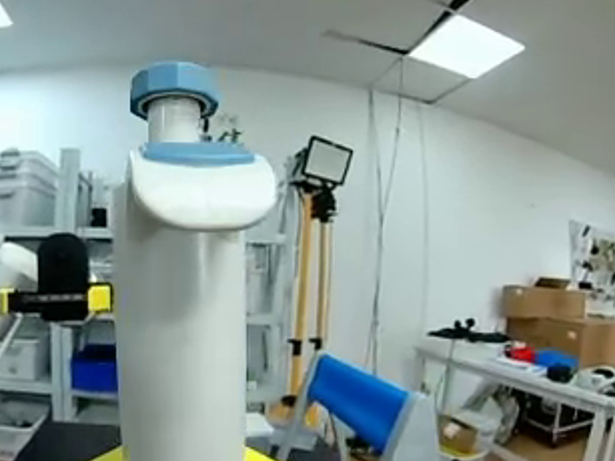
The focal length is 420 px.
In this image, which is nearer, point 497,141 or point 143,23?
point 143,23

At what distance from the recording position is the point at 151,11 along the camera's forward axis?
2.099 meters

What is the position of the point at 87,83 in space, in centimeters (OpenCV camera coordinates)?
(-142.4, -107.5, 250.7)

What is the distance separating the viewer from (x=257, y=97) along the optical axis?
9.452 feet

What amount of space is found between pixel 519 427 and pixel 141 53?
13.219ft

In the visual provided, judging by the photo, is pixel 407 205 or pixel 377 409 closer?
pixel 377 409

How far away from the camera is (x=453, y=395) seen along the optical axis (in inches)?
123.65

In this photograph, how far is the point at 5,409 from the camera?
1.738 m

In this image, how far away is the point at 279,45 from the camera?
102.16 inches

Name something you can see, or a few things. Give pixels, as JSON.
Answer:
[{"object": "pipette", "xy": [189, 433]}]

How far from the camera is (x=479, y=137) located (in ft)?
11.663

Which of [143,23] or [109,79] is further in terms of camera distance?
[109,79]

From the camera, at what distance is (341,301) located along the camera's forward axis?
9.497 ft

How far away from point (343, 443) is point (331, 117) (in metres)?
2.676

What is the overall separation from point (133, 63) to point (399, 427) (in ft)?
9.607

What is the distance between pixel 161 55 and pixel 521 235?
333.0 cm

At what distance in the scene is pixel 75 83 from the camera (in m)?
2.479

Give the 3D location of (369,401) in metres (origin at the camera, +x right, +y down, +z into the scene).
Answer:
(0.082, 0.197, 0.472)
